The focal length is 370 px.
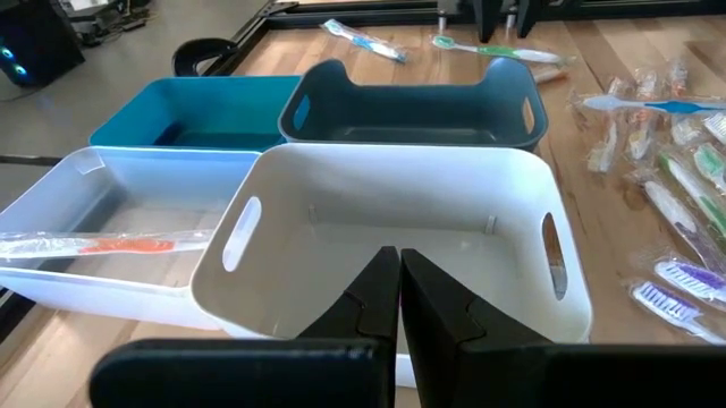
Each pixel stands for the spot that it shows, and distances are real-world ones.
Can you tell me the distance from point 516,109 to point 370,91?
0.146 meters

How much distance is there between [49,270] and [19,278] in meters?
0.076

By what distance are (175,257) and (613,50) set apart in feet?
1.967

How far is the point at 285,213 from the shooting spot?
29.5 centimetres

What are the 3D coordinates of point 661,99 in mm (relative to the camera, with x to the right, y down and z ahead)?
(327, -120, 401)

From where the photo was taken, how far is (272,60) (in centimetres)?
58.4

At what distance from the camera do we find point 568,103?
0.422m

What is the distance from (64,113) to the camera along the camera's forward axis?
2452 millimetres

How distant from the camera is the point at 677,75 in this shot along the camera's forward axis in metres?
0.431

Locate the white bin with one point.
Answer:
(390, 239)

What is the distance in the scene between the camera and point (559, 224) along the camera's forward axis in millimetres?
207

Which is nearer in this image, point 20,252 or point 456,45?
point 20,252

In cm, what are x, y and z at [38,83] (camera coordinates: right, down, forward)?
(-250.5, -95.4, 278.4)

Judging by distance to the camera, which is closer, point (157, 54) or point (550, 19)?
point (550, 19)

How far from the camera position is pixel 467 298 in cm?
7.4

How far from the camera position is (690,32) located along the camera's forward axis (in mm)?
522

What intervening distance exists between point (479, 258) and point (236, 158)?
8.17 inches

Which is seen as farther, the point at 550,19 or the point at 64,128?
the point at 64,128

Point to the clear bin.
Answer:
(68, 215)
